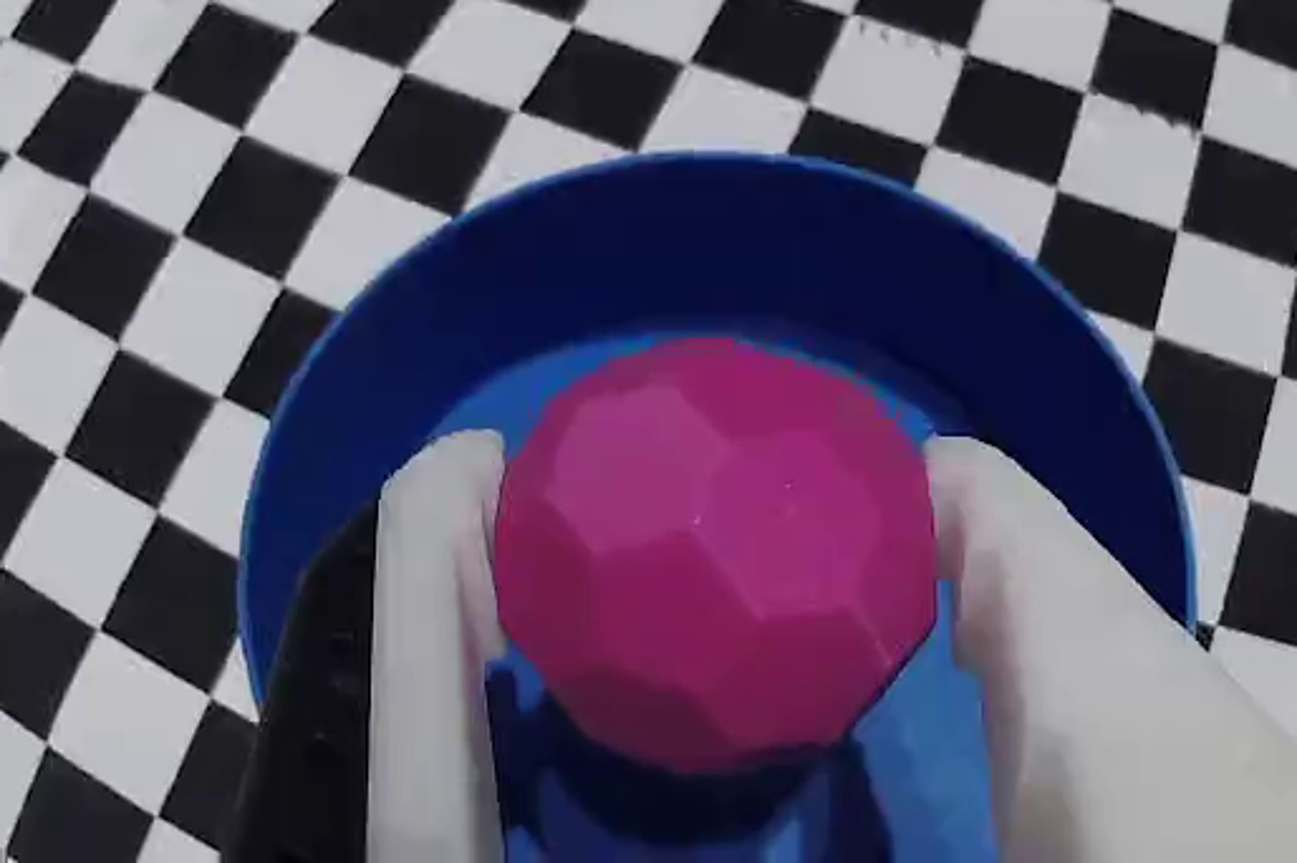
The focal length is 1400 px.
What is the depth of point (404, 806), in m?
0.076
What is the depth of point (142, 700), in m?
0.157
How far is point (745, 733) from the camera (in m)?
0.099
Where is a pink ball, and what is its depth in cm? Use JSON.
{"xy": [712, 548], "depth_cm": 9.9}
